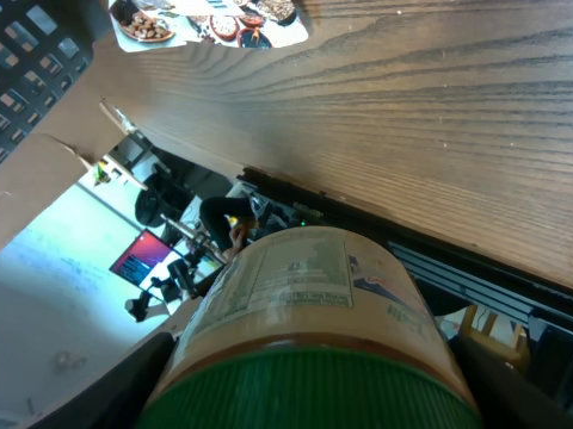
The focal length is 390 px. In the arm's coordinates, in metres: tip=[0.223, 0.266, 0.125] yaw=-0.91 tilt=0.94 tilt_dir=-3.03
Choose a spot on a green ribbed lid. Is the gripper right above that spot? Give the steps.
Green ribbed lid: pixel (287, 387)
Going straight down, the gripper lands at: (550, 25)
Gap right in the picture ~ 0.000 m
Gap up in the picture ~ 0.037 m (as if seen from straight overhead; perspective puts the point's pixel below the landing spot)
Picture right, in the arm's axes = (cos(yaw), sin(yaw)) = (cos(-0.91), sin(-0.91)) = (0.614, -0.790)
Picture up, in the arm's axes = (-sin(yaw), cos(yaw)) = (0.790, 0.614)
Move = gap right * picture right + gap up * picture up = 0.000 * (0.614, -0.790) + 0.037 * (0.790, 0.614) = (0.029, 0.023) m
New position = tip + move = (0.223, 0.266) + (0.029, 0.023) = (0.252, 0.289) m
Distance to move = sqrt(0.029**2 + 0.023**2) = 0.037 m
Lined up (within 0.02 m)? 0.037 >= 0.02, so no
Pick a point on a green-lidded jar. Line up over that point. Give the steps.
Green-lidded jar: pixel (310, 350)
Going straight down, the gripper lands at: (550, 25)
Gap right in the picture ~ -0.001 m
Gap up in the picture ~ 0.034 m (as if seen from straight overhead; perspective puts the point's pixel below the landing spot)
Picture right, in the arm's axes = (cos(yaw), sin(yaw)) = (cos(-0.91), sin(-0.91)) = (0.614, -0.790)
Picture up, in the arm's axes = (-sin(yaw), cos(yaw)) = (0.790, 0.614)
Move = gap right * picture right + gap up * picture up = -0.001 * (0.614, -0.790) + 0.034 * (0.790, 0.614) = (0.026, 0.022) m
New position = tip + move = (0.223, 0.266) + (0.026, 0.022) = (0.249, 0.288) m
Distance to move = sqrt(0.026**2 + 0.022**2) = 0.034 m
Already lined up (within 0.02 m)? 0.034 >= 0.02, so no
